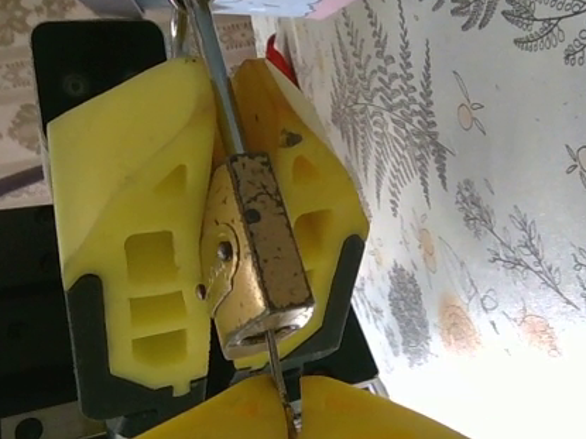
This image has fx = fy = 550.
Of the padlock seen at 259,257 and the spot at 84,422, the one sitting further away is the spot at 84,422.
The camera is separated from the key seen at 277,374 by 3.5 inches.
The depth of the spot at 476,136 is 6.1 inches.
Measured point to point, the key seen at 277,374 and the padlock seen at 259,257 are 0.8 inches apart.
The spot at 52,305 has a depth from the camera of 5.6 inches.
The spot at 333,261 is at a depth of 4.4 inches.
